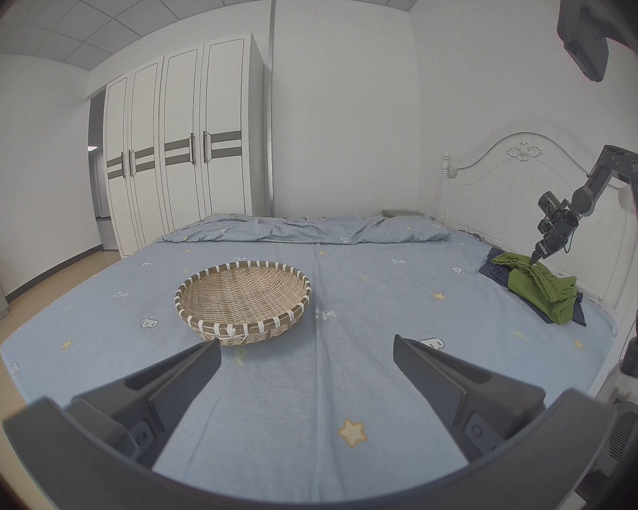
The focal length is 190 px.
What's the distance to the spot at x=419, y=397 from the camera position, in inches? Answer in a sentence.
The spot at x=419, y=397 lies at roughly 9.0 in from the camera.
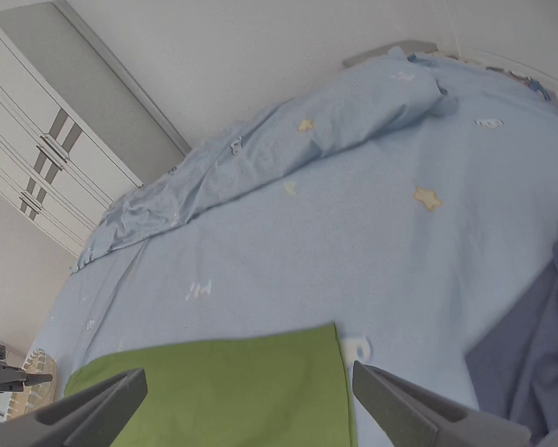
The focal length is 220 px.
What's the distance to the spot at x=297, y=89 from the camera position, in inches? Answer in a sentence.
The spot at x=297, y=89 lies at roughly 49.2 in from the camera.
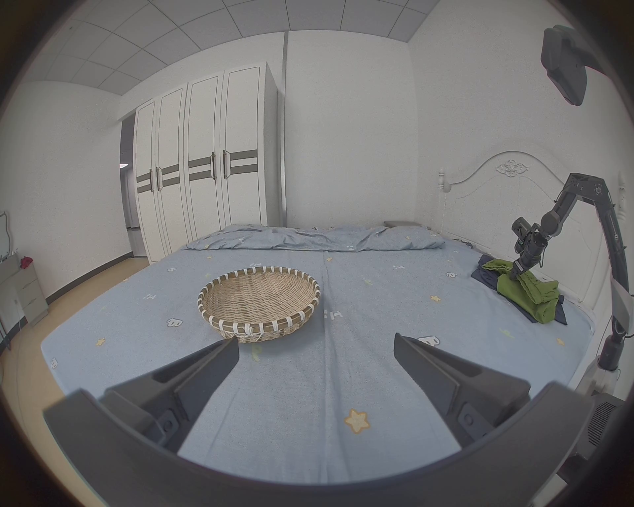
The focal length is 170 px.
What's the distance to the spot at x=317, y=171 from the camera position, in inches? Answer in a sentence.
The spot at x=317, y=171 lies at roughly 68.9 in from the camera.
